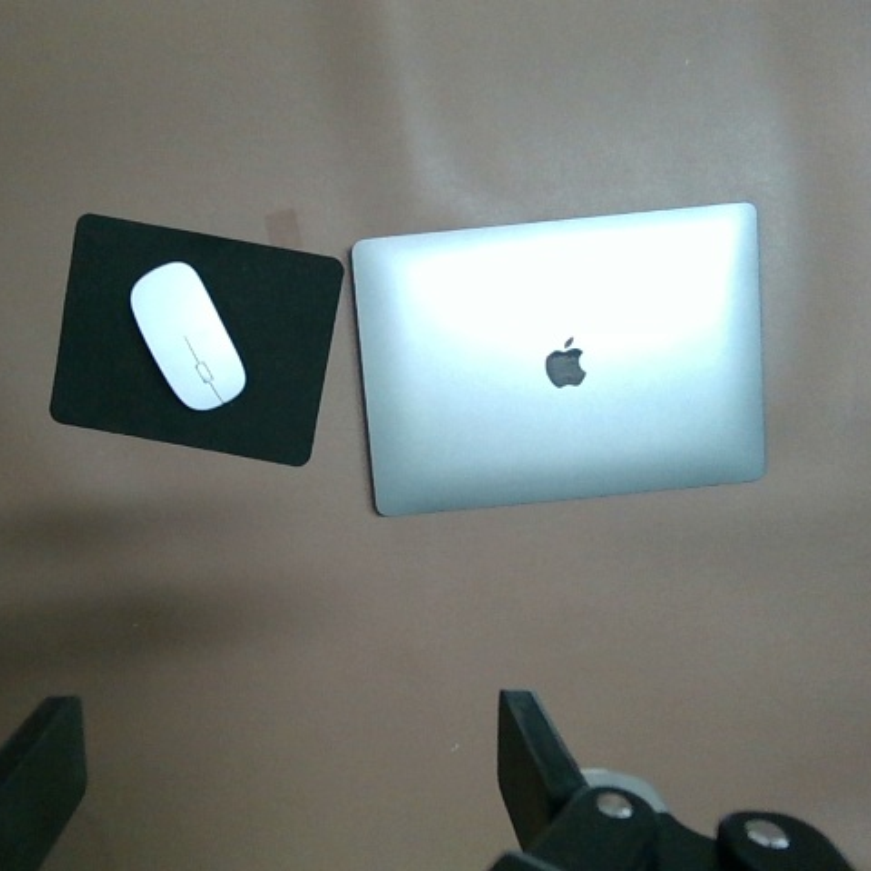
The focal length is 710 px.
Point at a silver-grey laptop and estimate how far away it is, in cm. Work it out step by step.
Pixel: (557, 358)
Edges: (363, 379), (758, 340)
Span in pixels = √((758 - 363)² + (379 - 340)²) = 397 px
Real span ≈ 30.1 cm
Depth = focal length · real span / span in pixels = 710 · 30.1 / 397 = 53.8 cm
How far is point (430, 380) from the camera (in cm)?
53.5
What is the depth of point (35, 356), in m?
0.544
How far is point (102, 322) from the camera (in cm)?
54.0
